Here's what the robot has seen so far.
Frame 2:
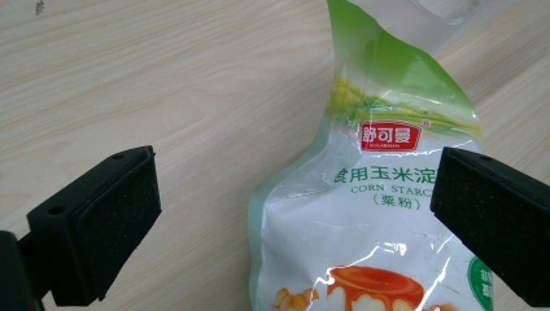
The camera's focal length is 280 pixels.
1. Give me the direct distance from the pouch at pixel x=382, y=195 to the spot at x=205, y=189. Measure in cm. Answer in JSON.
{"estimate_cm": 11}
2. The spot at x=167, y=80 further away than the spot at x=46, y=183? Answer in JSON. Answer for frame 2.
{"estimate": true}
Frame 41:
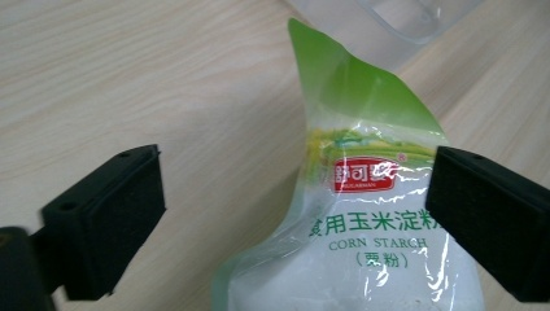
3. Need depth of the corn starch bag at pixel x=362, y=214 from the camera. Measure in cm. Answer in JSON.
{"estimate_cm": 14}
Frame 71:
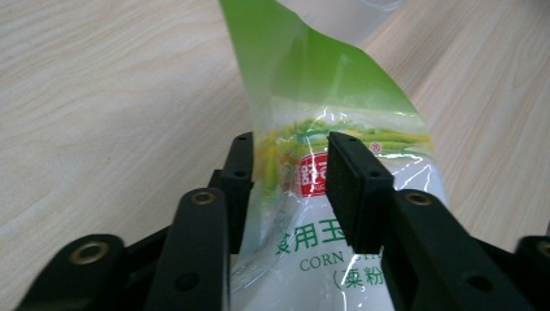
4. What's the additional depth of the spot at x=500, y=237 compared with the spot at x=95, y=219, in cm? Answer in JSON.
{"estimate_cm": 6}
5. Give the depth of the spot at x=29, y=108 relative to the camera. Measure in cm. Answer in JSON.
{"estimate_cm": 13}
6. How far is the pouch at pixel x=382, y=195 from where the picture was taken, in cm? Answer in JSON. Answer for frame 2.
{"estimate_cm": 15}
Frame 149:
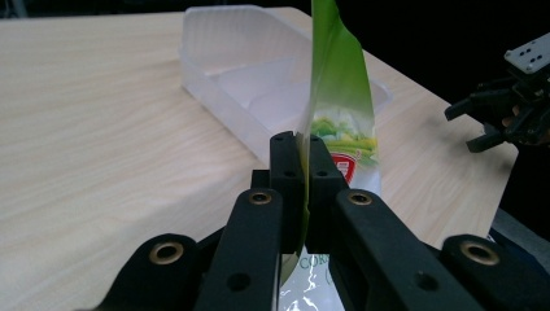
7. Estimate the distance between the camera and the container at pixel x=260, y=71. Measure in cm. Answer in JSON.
{"estimate_cm": 35}
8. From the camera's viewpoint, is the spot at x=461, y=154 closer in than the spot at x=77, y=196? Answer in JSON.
{"estimate": false}
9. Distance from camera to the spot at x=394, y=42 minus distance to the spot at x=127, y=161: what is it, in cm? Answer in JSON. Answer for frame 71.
{"estimate_cm": 8}
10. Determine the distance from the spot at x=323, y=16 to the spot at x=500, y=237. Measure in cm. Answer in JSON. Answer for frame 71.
{"estimate_cm": 19}
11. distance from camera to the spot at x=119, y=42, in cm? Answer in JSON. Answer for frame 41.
{"estimate_cm": 18}
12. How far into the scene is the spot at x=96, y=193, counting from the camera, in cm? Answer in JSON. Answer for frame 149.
{"estimate_cm": 24}
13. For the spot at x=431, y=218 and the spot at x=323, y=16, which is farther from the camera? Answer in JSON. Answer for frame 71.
{"estimate": "spot at x=323, y=16"}
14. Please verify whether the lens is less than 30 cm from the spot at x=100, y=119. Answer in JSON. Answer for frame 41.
{"estimate": true}
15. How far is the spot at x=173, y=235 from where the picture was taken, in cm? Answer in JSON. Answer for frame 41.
{"estimate_cm": 15}
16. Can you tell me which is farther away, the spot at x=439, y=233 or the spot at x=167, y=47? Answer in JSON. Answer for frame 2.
{"estimate": "spot at x=167, y=47"}
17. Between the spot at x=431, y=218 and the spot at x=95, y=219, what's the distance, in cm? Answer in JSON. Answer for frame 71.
{"estimate_cm": 13}
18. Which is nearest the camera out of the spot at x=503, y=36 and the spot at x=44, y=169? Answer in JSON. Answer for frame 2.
{"estimate": "spot at x=44, y=169"}
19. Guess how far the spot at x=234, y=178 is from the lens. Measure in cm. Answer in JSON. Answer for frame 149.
{"estimate_cm": 29}
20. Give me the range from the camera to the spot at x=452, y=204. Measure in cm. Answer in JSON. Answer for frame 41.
{"estimate_cm": 8}
